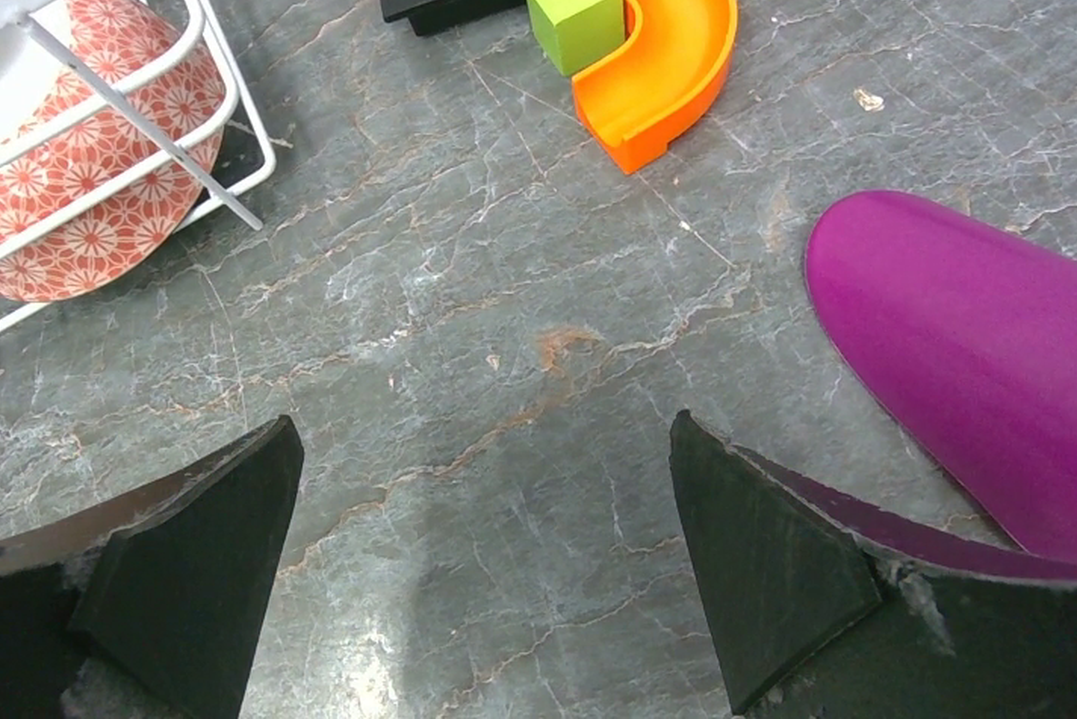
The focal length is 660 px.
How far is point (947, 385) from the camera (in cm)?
15.2
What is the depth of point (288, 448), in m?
0.139
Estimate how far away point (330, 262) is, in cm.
22.7
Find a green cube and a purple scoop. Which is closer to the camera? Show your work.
Green cube: pixel (566, 29), depth ≈ 21.5 cm
Purple scoop: pixel (980, 329), depth ≈ 14.9 cm
Depths: 14.9 < 21.5
Closer: purple scoop
